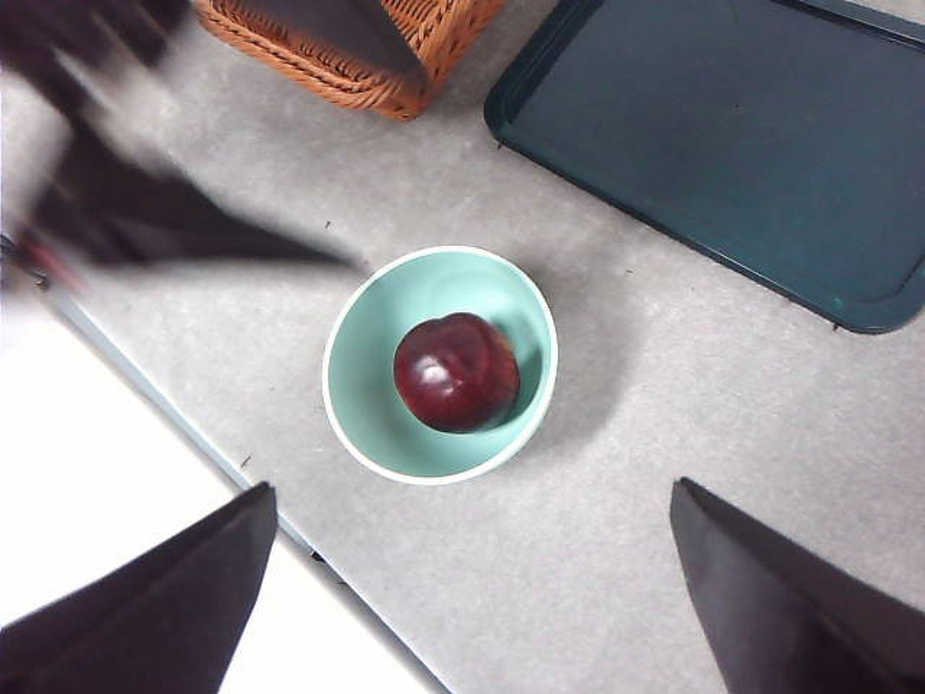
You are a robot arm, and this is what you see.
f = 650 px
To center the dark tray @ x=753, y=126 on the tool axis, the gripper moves 15 centimeters to the right and 5 centimeters up.
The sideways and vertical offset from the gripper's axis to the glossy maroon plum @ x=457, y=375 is 1 centimeter to the left and 5 centimeters down.
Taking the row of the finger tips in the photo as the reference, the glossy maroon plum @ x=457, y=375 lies above it.
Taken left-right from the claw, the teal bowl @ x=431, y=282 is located 2 centimeters to the left.
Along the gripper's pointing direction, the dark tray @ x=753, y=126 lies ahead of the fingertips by 27 centimeters.
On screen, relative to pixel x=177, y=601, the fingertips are higher.
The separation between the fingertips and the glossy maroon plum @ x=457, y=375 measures 18 centimeters.
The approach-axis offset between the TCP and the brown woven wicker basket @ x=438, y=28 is 29 centimeters.
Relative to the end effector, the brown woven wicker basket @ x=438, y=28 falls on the left.
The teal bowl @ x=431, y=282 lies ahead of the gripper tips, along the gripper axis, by 24 centimeters.
